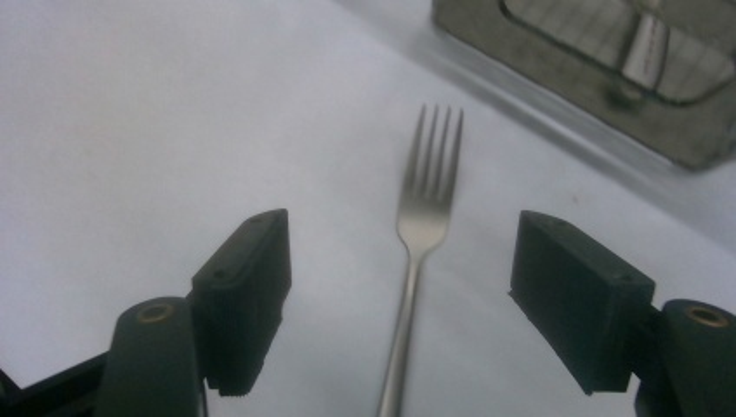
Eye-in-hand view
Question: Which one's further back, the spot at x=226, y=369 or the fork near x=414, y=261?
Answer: The fork near x=414, y=261

